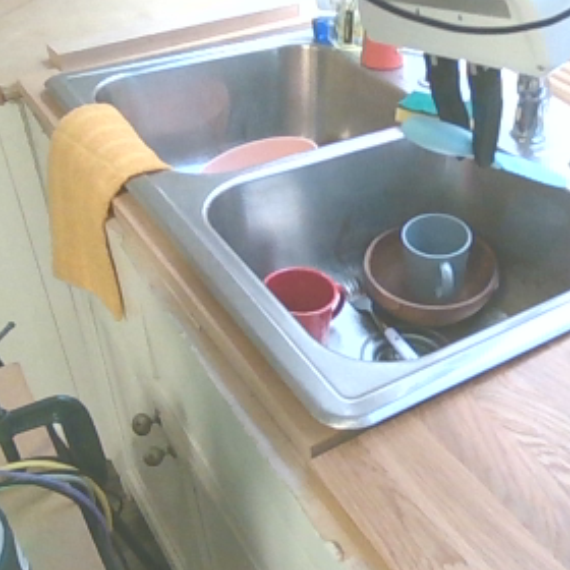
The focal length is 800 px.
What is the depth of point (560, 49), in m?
0.533
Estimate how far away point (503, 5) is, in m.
0.542
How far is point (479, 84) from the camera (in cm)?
60.7
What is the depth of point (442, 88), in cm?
64.1
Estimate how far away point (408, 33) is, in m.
0.626
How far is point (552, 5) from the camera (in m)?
0.517
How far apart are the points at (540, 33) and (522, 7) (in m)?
0.021
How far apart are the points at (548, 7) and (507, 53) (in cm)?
5.0
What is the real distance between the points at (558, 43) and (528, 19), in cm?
2.6
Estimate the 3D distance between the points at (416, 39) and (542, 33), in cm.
12.8
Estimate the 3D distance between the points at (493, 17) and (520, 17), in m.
0.024
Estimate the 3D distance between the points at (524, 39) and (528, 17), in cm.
1.9
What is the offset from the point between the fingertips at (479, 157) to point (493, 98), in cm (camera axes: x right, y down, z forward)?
0.4, -3.8, -5.1
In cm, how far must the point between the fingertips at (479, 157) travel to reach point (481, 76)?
8.7
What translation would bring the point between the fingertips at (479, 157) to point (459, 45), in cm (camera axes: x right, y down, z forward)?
-2.6, -7.0, -8.0
